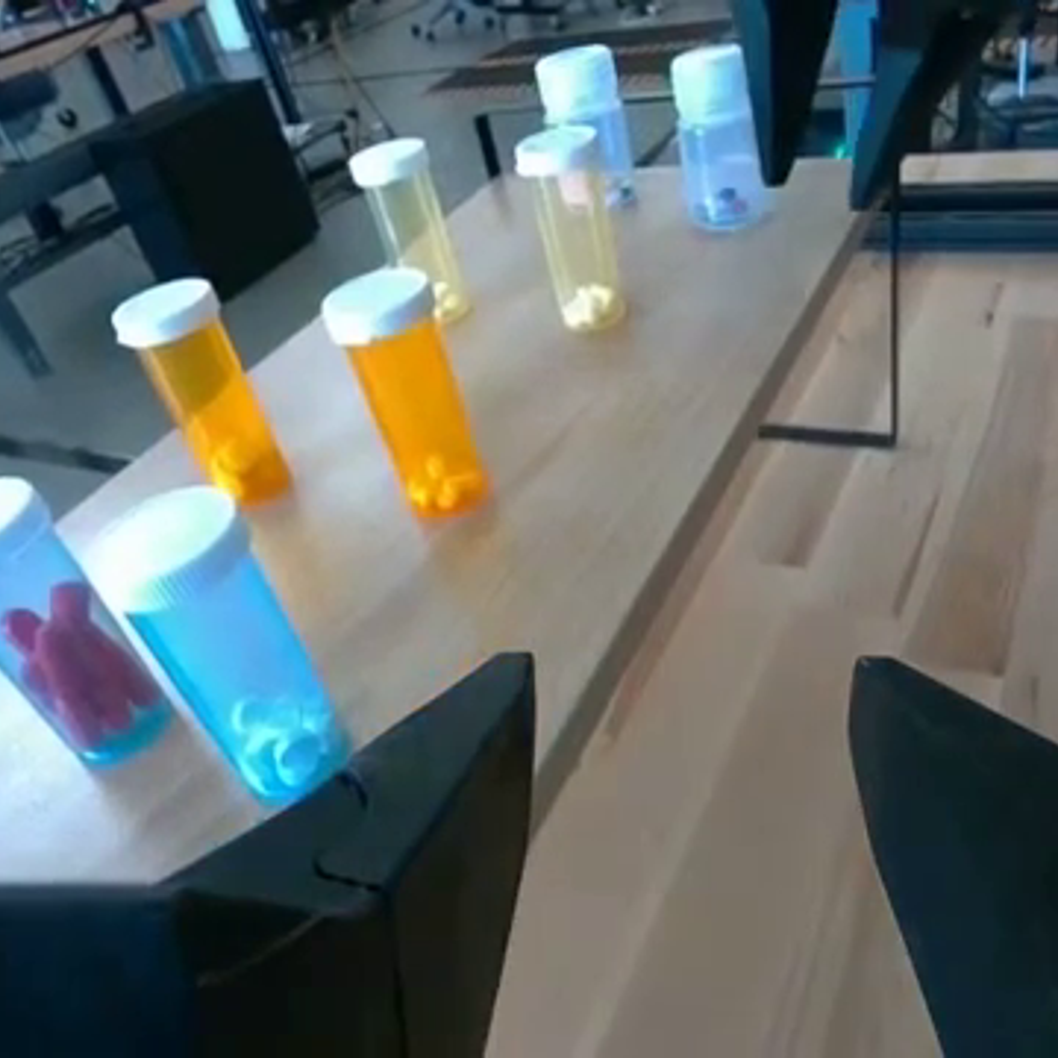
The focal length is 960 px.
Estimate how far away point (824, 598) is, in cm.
42.2
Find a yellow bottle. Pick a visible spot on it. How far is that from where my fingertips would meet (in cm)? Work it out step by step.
Where the fingertips would meet: at (711, 703), depth ≈ 11.0 cm
Yellow bottle: at (168, 327), depth ≈ 25.3 cm
Ahead = object depth - fingertip depth = 25.3 - 11.0 = 14.3 cm
Right of the fingertips ≈ -13.1 cm
Down from the fingertips ≈ -7.5 cm
Straight-line distance = √(ahead² + right² + down²) = √(14.3² + (-13.1)² + (-7.5)²) = 20.8 cm
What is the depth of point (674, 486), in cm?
25.3
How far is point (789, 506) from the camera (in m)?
0.474
